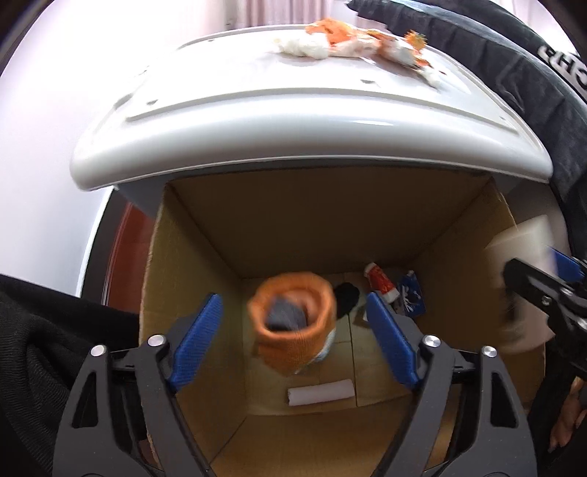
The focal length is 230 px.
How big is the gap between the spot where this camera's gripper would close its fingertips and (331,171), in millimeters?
109

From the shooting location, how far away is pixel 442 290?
304mm

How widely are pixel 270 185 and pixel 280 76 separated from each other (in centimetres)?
11.1

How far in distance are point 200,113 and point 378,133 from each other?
5.34 inches

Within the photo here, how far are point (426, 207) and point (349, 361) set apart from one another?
0.974 feet

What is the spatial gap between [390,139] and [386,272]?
0.331m

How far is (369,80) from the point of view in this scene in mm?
177

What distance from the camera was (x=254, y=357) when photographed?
1.212 feet

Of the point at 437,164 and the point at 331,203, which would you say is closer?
the point at 437,164

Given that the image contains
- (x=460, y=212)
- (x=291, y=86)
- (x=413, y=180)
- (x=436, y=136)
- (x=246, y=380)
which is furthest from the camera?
(x=246, y=380)

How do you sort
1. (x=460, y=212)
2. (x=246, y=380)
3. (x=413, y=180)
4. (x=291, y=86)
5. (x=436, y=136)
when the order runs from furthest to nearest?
(x=246, y=380) > (x=460, y=212) > (x=413, y=180) > (x=291, y=86) > (x=436, y=136)

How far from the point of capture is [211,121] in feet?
0.433

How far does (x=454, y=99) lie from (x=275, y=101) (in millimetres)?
214

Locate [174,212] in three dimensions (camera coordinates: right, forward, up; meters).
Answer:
(-0.112, 0.186, 0.025)

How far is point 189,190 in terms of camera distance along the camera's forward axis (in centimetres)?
18.9

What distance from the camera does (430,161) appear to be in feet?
0.482

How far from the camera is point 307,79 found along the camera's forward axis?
172 mm

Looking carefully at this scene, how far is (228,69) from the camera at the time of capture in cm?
19.5

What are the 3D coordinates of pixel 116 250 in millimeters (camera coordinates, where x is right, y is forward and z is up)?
(-516, 496, -31)

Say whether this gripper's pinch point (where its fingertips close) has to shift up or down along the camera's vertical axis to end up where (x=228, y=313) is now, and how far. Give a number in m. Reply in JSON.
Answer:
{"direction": "down", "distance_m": 0.079}

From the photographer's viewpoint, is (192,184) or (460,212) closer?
(192,184)

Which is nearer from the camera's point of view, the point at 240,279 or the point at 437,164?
the point at 437,164

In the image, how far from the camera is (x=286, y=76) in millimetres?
175

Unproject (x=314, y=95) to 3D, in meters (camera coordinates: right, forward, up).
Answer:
(0.015, 0.157, 0.118)

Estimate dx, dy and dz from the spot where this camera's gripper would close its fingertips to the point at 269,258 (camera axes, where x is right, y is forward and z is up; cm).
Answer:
(-4.1, 21.3, 0.6)

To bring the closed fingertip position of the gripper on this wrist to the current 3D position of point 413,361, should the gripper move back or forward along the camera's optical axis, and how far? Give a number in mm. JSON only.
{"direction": "back", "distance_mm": 70}

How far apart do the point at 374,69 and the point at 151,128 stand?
0.792 feet
